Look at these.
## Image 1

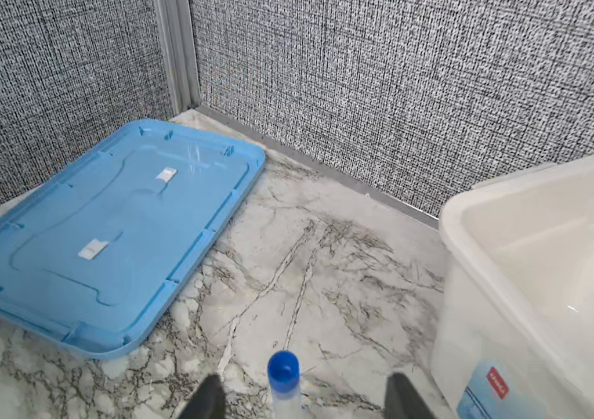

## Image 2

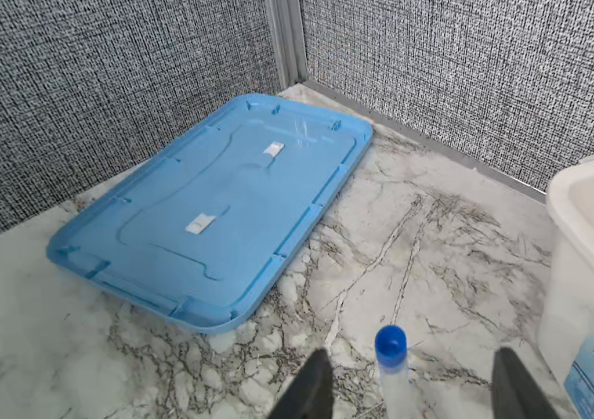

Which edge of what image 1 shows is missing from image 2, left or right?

Right.

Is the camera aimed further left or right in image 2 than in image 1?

Left.

